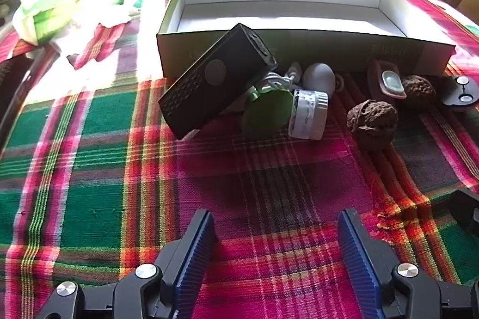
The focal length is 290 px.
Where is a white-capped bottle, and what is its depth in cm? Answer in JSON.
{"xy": [309, 113], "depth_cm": 14.6}
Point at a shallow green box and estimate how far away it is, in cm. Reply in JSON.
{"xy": [303, 46], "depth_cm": 18.9}
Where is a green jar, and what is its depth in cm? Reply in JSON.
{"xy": [269, 115], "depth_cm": 14.7}
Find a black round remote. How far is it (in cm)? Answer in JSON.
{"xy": [460, 96], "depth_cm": 18.5}
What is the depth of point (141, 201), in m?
0.129
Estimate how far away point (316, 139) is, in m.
0.156
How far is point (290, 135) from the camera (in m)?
0.154
